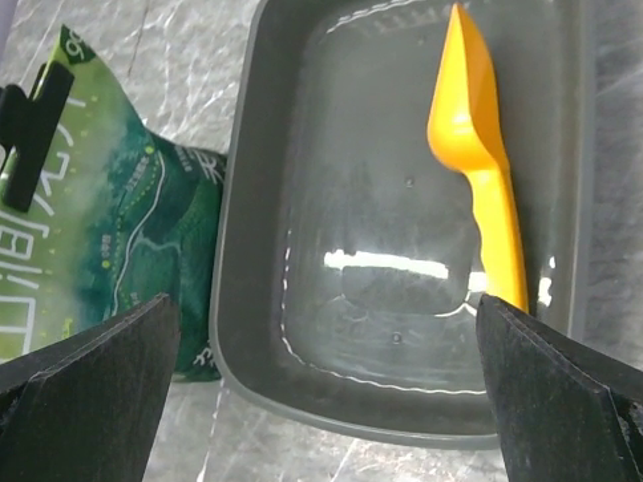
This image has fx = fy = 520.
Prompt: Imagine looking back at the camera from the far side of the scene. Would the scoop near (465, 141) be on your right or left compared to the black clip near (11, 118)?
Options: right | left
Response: left

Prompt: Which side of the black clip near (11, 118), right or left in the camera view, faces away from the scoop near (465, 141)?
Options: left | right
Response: left

